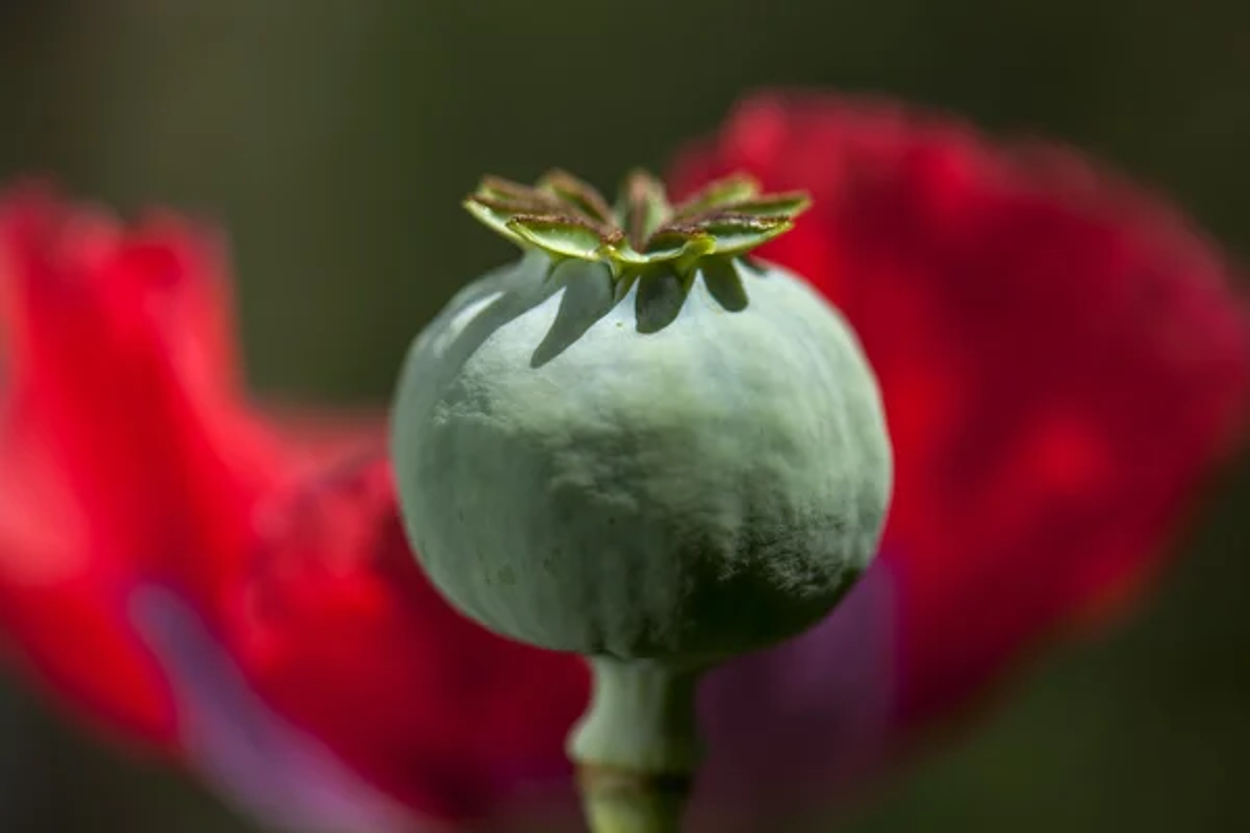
How far is the star-shaped stigma crown from me, looking through this camera?
21.9 cm
How long is the star-shaped stigma crown in reality?
2.3 cm
